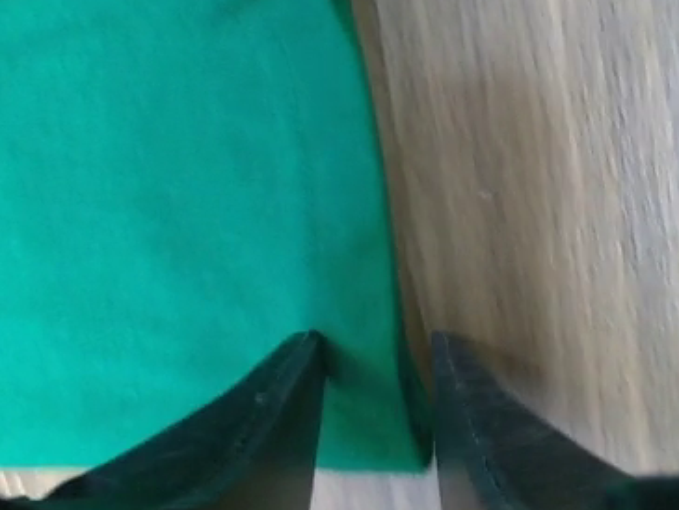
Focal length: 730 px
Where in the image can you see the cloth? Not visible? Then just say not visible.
[84, 181]
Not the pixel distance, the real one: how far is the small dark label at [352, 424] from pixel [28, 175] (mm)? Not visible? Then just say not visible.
not visible
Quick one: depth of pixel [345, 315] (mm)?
150 millimetres
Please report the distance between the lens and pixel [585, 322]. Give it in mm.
138 millimetres
